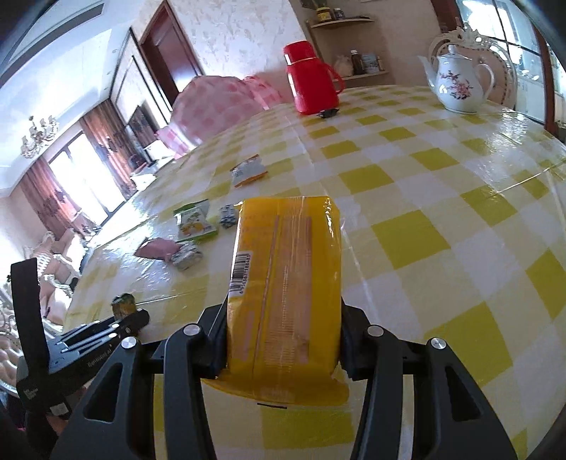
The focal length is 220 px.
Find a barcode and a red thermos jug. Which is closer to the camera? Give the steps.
Barcode: pixel (240, 270), depth ≈ 9.0 cm
Red thermos jug: pixel (311, 83), depth ≈ 50.6 cm
Comparison: 9.0 < 50.6
Answer: barcode
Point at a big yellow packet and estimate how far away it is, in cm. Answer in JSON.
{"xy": [283, 294], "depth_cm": 8.3}
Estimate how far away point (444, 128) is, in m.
0.283
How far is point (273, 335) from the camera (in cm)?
7.5
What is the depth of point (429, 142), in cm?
26.4
